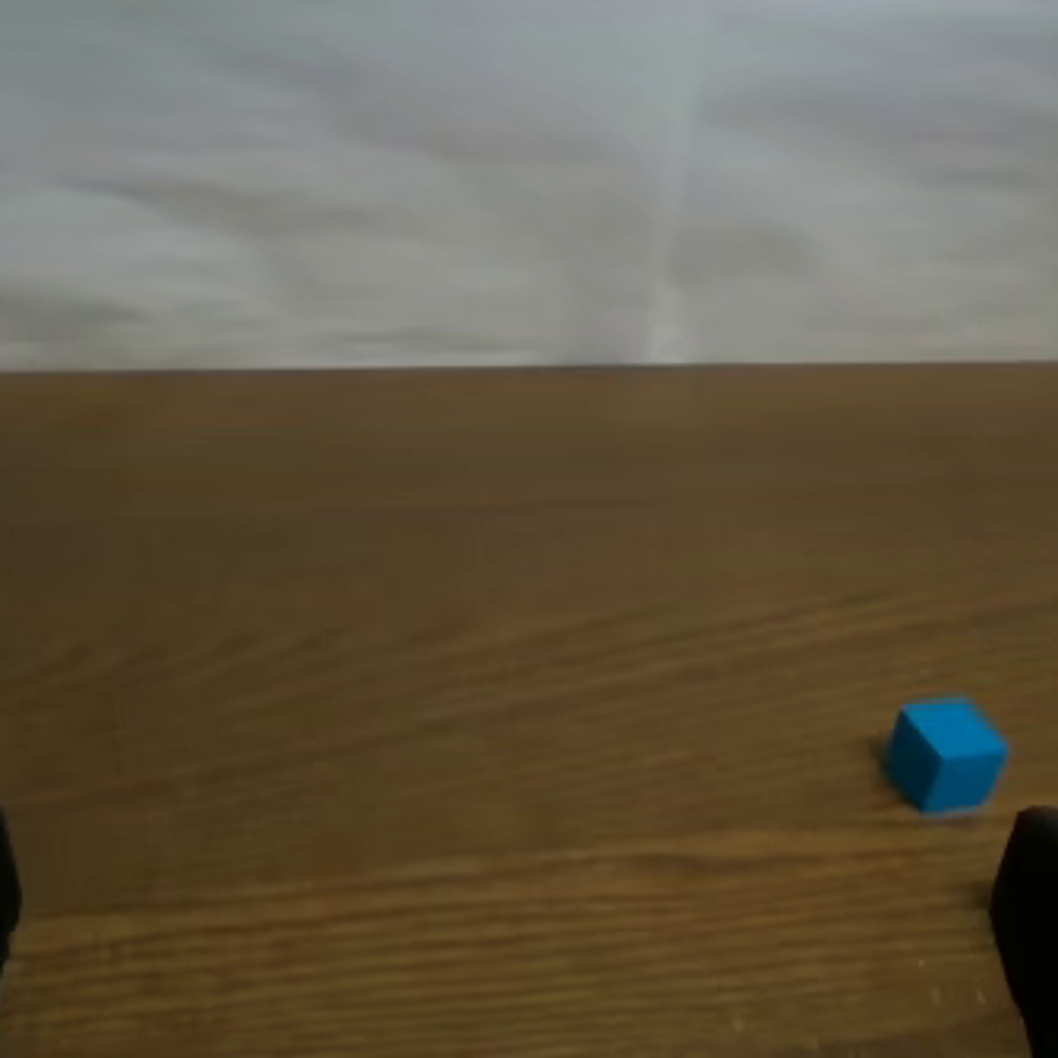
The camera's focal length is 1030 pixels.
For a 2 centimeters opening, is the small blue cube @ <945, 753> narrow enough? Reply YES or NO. NO.
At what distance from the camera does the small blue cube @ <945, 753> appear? It's roughly 343 millimeters from the lens.
